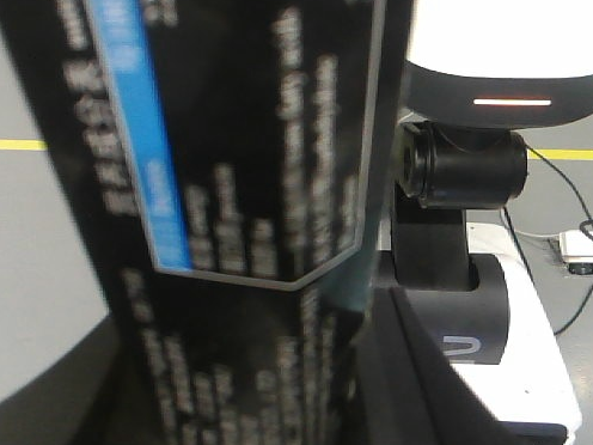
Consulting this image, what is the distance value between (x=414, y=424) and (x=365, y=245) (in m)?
0.027

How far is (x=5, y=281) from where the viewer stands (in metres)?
1.481

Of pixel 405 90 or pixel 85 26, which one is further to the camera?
pixel 405 90

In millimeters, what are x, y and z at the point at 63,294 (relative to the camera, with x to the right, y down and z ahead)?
(-574, 178, 1452)

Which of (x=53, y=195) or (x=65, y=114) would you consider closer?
(x=65, y=114)

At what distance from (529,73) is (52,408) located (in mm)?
605

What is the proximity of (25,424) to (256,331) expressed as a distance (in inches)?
1.24

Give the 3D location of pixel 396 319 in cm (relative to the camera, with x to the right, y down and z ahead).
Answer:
(1.5, 1.5, 9.4)

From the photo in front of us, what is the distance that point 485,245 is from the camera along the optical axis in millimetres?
1188

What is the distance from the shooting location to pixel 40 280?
148.3cm

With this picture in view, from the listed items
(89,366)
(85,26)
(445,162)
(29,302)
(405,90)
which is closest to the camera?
(85,26)

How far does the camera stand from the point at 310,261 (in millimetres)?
59

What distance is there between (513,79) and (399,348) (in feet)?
1.873

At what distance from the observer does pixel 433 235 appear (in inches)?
39.18

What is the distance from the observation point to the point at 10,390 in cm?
125.1

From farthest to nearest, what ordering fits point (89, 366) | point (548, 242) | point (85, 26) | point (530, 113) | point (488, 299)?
point (548, 242)
point (488, 299)
point (530, 113)
point (89, 366)
point (85, 26)

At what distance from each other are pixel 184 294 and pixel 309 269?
1.3 cm

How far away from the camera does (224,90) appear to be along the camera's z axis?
0.047 metres

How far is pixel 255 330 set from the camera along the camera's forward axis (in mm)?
64

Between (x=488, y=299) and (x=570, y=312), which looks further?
(x=570, y=312)

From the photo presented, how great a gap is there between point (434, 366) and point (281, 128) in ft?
0.165

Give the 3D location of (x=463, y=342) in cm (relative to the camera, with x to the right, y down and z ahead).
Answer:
(26.0, 18.6, 95.4)

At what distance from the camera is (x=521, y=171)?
745mm
